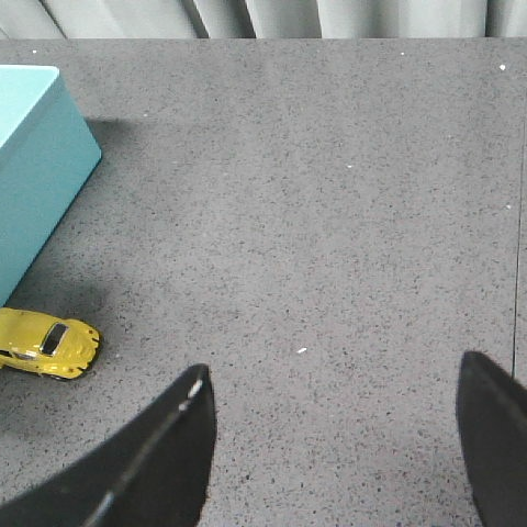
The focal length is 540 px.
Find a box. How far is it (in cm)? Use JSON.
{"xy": [26, 187], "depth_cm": 47.6}
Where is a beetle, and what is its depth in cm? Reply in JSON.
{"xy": [41, 344], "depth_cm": 40.6}
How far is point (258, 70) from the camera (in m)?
0.62
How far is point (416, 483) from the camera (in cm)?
34.4
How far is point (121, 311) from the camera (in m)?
0.46
